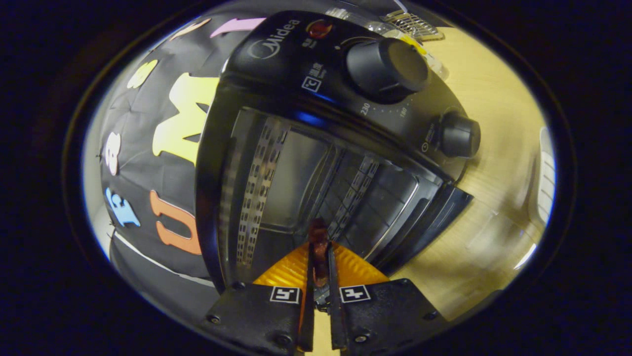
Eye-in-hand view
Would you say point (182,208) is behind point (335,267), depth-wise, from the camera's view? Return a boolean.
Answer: true
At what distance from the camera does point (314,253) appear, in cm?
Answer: 11.1 cm
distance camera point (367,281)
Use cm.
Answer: 6.9 cm
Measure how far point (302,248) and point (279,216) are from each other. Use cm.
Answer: 31.4 cm
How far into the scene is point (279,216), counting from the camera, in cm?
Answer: 41.5 cm
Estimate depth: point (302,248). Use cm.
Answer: 11.7 cm
